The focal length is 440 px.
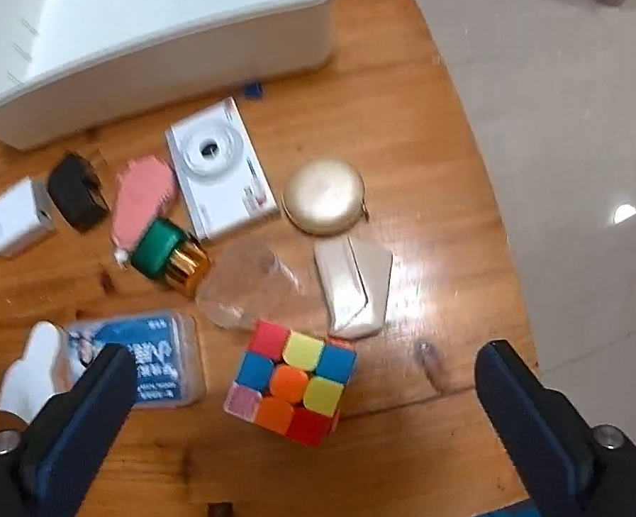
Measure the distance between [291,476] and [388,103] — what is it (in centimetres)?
25.8

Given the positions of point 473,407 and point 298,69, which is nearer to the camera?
point 473,407

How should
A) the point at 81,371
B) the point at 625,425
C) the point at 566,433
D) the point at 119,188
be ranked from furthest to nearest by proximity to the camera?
1. the point at 625,425
2. the point at 119,188
3. the point at 81,371
4. the point at 566,433

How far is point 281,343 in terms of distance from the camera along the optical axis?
0.21 meters

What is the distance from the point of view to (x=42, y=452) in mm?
65

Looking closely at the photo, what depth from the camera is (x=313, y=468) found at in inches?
9.91

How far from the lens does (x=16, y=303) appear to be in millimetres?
291

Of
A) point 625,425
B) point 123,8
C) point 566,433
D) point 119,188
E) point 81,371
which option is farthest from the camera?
point 625,425

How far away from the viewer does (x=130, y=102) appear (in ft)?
0.94

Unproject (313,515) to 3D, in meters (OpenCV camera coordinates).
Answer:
(-0.002, 0.164, 0.245)

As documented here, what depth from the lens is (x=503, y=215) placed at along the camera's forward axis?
909 millimetres

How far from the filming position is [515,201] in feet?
3.00

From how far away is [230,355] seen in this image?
26.9 cm

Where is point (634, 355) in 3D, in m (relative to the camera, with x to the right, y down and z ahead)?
(0.742, 0.243, 0.815)

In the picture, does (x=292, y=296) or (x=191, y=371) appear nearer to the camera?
(x=191, y=371)

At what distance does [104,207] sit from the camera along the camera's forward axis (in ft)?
0.95

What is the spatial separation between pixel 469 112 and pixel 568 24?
1.605 ft

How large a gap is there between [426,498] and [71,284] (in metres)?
0.29

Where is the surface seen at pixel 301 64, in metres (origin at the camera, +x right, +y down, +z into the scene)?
(-0.011, -0.137, 0.290)

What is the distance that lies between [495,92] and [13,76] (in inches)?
39.80

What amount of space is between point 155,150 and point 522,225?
83.1 centimetres

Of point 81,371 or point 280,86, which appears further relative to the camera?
point 280,86

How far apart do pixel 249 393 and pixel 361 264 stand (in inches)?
3.76
